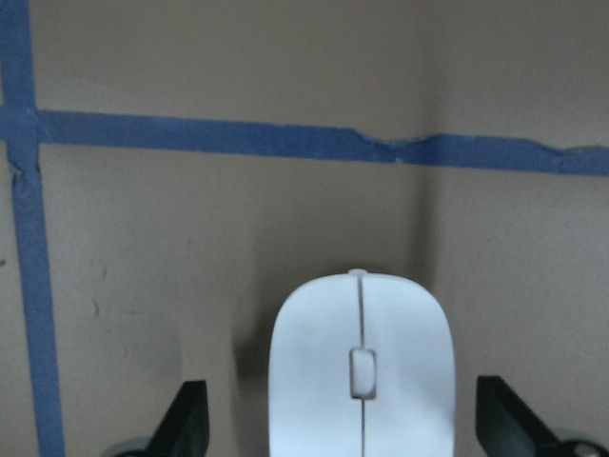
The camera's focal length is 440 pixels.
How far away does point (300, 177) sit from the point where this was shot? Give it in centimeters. Roughly 13.9 centimeters.
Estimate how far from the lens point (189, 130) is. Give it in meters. 0.136 meters from the camera.
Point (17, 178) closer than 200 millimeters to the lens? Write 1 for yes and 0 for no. 1
